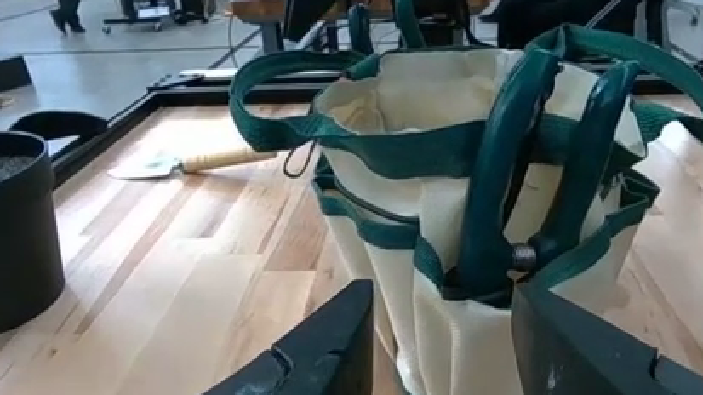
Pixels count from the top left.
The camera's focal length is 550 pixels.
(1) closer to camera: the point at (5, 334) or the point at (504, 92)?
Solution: The point at (504, 92).
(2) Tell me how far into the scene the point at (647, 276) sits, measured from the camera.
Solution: Roughly 36 cm.
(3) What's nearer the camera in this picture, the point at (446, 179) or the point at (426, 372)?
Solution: The point at (446, 179).
